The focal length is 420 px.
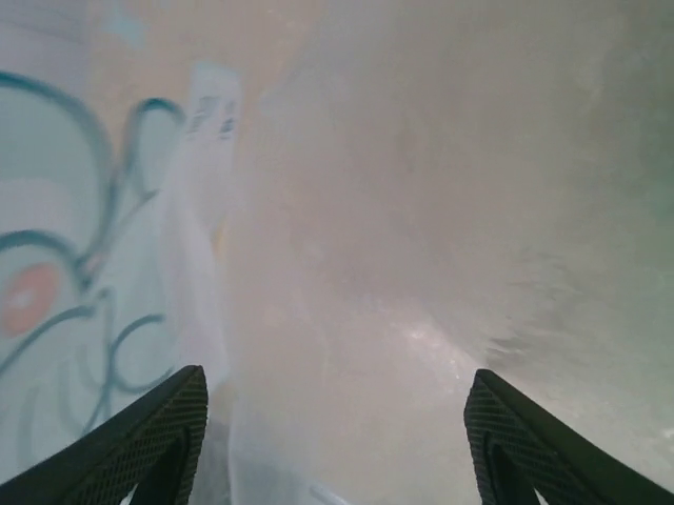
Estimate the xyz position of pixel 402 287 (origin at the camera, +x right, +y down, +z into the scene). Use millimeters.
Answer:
(50, 28, 303)

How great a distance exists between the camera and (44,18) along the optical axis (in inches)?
18.19

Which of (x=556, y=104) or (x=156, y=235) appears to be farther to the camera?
(x=156, y=235)

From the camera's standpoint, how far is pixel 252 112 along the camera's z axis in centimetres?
34.7

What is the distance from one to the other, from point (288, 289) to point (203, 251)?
0.330 feet

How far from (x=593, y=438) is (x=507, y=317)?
8.8 centimetres

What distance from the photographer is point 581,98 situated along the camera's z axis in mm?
228

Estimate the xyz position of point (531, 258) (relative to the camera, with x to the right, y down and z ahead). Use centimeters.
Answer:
(12.1, 0.5, 25.5)

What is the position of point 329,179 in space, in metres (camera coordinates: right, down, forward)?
(-0.004, -0.054, 0.320)

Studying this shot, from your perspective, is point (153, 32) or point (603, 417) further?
point (153, 32)

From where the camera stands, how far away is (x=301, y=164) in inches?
13.00

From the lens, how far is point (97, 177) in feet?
1.577

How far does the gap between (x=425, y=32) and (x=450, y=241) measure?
0.448 feet

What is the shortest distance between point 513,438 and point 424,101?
241 mm

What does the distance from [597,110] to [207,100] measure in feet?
0.992

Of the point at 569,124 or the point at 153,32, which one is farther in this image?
the point at 153,32

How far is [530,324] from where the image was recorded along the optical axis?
0.261m

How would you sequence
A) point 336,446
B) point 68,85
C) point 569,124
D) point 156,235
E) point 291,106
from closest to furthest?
point 569,124
point 291,106
point 336,446
point 156,235
point 68,85

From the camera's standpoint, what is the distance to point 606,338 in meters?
0.240

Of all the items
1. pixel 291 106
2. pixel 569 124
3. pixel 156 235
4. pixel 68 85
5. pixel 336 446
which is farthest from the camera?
pixel 68 85

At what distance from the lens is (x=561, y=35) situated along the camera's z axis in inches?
8.97

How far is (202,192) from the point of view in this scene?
389mm

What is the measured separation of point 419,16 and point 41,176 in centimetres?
48.2
